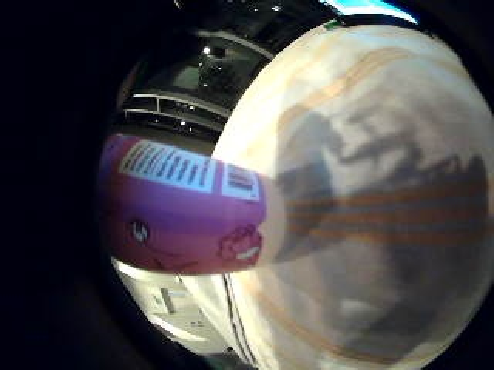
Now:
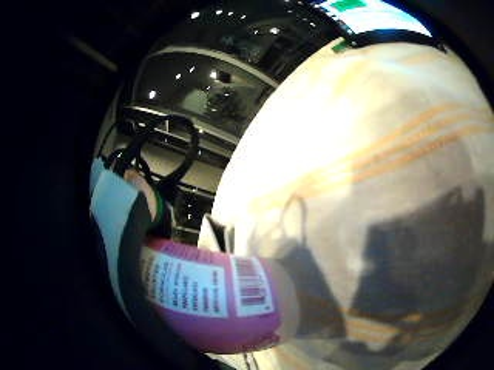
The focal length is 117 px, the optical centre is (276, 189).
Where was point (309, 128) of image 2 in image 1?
[291, 86]
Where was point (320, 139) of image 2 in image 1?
[298, 91]
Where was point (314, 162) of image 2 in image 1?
[291, 108]
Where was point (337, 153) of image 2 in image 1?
[309, 98]
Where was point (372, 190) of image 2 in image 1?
[333, 115]
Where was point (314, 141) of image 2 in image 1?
[293, 93]
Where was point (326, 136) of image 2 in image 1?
[303, 88]
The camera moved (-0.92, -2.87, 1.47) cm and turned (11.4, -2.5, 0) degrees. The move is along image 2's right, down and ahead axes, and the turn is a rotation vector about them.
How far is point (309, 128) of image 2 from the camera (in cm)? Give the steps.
Match in image 1: (291, 86)
Lens distortion: too large to triangulate
Estimated depth ~ 8.9 cm
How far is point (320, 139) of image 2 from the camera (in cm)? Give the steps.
Match in image 1: (298, 91)
Lens distortion: too large to triangulate
Estimated depth ~ 7.5 cm
